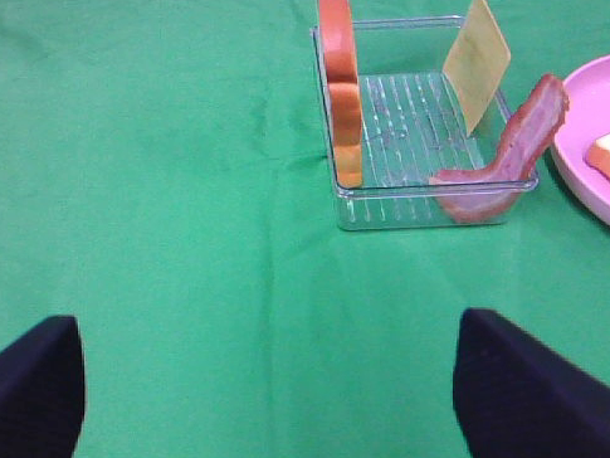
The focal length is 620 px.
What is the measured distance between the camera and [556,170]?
0.490 metres

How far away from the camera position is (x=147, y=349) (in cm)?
38.9

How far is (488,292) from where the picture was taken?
0.422 m

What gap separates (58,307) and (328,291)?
17.8 cm

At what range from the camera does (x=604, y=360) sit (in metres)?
0.396

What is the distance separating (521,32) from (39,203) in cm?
45.9

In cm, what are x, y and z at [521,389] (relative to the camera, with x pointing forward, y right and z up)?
(9.8, 3.3, -2.4)

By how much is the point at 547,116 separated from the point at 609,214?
0.290 ft

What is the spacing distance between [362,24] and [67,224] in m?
0.292

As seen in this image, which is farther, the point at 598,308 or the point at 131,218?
the point at 131,218

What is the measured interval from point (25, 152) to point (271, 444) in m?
0.303

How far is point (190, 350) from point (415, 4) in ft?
1.383

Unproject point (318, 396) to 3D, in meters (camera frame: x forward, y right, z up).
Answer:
(0.375, 0.008, -0.099)

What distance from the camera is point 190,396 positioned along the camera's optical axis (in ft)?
1.220

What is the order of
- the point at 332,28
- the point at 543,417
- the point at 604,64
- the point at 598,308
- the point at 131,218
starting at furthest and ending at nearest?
1. the point at 604,64
2. the point at 131,218
3. the point at 598,308
4. the point at 332,28
5. the point at 543,417

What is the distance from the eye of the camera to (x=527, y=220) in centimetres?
45.9

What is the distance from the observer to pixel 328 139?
1.443ft

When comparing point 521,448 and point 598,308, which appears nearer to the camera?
point 521,448

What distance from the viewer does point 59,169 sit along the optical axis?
0.477 m

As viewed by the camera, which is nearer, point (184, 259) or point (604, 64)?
point (184, 259)

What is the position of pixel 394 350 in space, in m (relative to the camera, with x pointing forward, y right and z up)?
(0.394, 0.055, -0.075)

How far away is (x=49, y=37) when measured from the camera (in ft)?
1.901

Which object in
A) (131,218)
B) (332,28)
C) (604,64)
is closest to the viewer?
(332,28)
